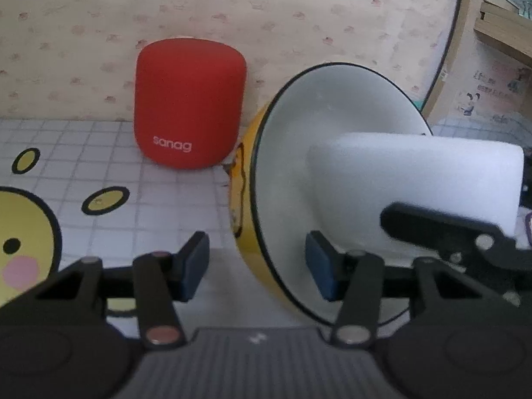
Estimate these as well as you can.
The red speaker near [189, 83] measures 7.2cm across.
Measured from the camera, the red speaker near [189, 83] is 18.6cm away.
